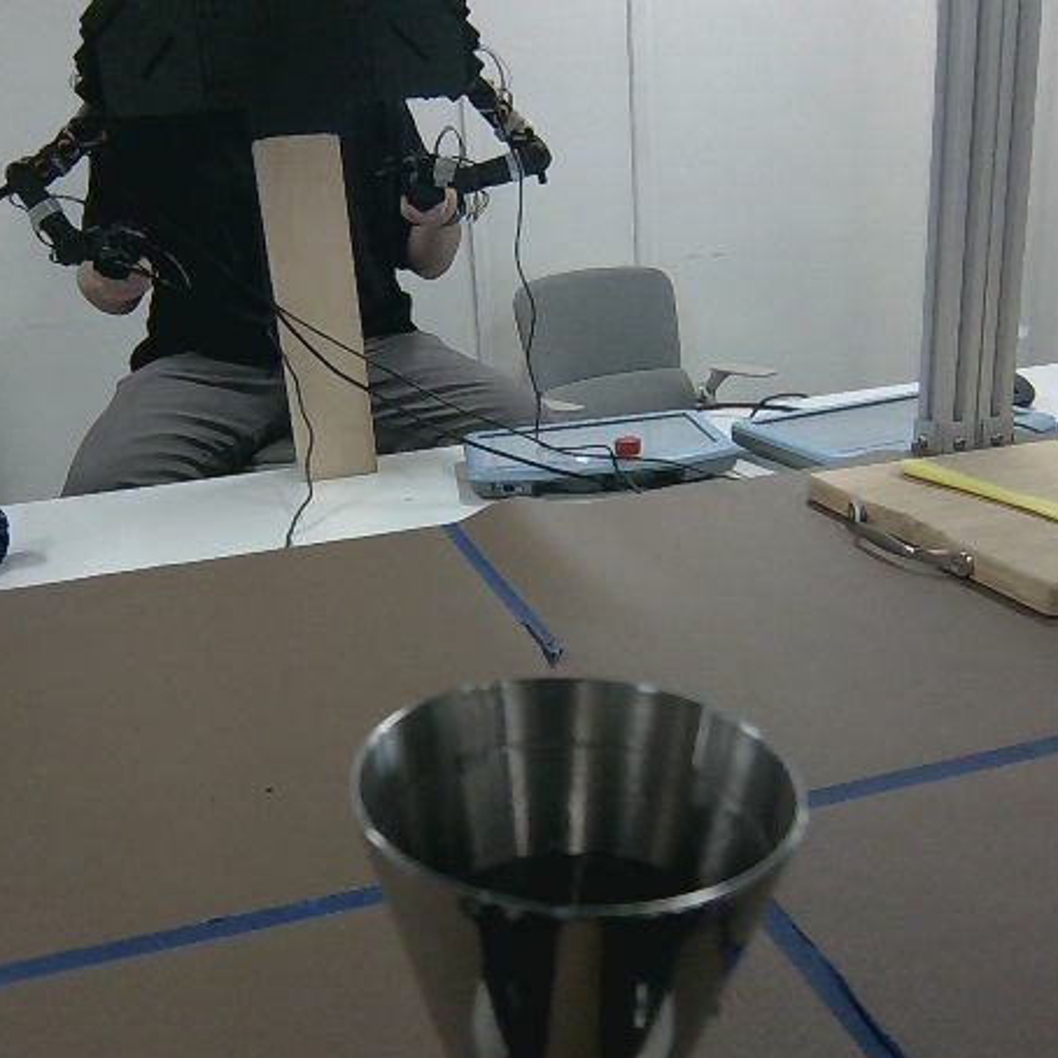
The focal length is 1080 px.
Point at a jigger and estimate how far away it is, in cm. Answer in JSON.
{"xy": [574, 858], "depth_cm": 19.5}
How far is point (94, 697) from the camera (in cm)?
53.0
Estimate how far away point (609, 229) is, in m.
2.668
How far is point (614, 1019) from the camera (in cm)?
15.6
